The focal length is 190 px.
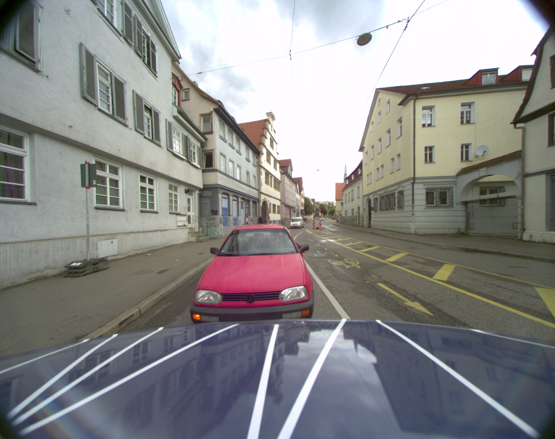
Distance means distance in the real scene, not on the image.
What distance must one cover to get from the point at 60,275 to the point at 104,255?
1.29m

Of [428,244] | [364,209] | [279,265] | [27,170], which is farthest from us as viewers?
[364,209]

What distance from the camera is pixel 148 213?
870cm

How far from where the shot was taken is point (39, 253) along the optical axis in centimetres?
461

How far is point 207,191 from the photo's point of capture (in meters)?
14.3

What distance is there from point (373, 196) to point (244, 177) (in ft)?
51.0

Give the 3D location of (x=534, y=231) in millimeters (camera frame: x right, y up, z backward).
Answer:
(13265, -511, -10120)

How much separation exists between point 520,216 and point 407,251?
24.6ft

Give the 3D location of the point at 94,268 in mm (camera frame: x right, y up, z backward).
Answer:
(-4961, -1250, -5245)

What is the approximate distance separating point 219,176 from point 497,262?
15.1 metres

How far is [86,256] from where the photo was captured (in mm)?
5691

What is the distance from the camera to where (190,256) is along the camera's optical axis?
27.3ft

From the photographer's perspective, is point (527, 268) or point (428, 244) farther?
point (428, 244)

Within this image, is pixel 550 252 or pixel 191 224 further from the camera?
pixel 191 224

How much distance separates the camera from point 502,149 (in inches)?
568

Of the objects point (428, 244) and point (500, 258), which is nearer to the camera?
point (500, 258)

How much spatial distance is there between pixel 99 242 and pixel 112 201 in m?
1.56

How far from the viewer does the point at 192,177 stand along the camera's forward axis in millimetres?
12306

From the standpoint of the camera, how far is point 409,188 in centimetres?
1594

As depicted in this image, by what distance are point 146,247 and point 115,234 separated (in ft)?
5.19

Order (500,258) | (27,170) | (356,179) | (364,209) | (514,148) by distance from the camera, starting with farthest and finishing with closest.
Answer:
(356,179), (364,209), (514,148), (500,258), (27,170)

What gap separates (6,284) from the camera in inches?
159

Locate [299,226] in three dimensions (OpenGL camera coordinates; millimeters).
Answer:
(3129, -653, -29596)
